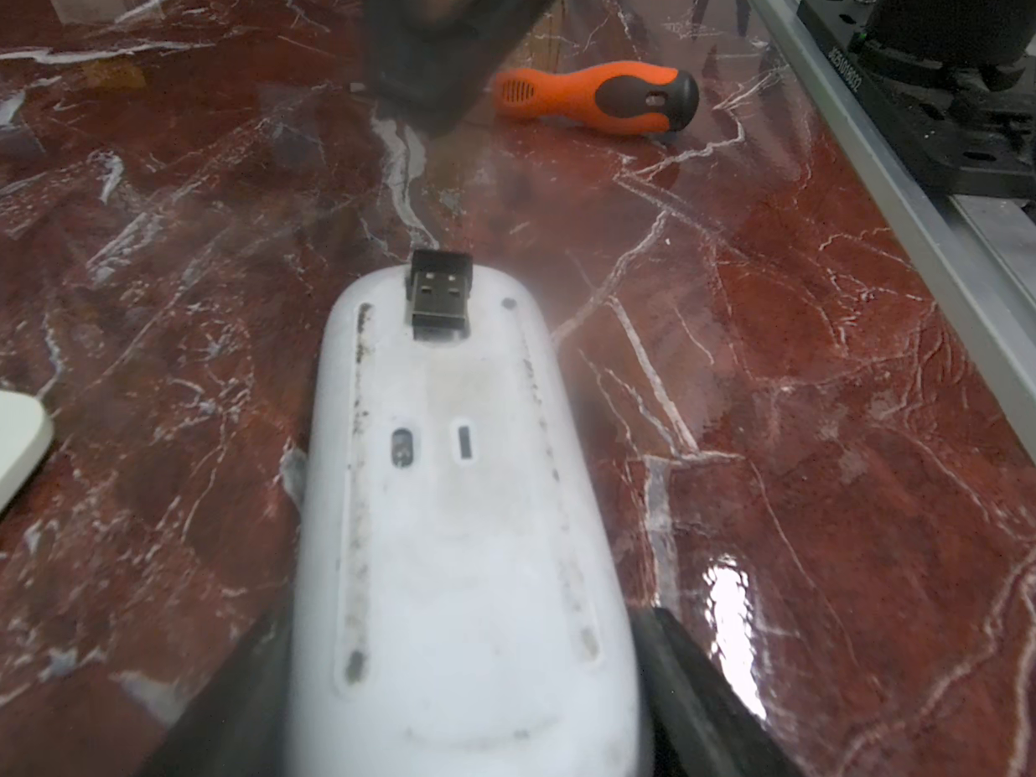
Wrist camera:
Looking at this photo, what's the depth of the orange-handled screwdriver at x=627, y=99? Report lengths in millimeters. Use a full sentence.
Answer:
The orange-handled screwdriver at x=627, y=99 lies at roughly 227 millimeters from the camera.
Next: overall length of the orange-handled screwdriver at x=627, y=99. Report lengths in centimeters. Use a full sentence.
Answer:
Based on the photo, the length of the orange-handled screwdriver at x=627, y=99 is estimated at 8.4 centimeters.
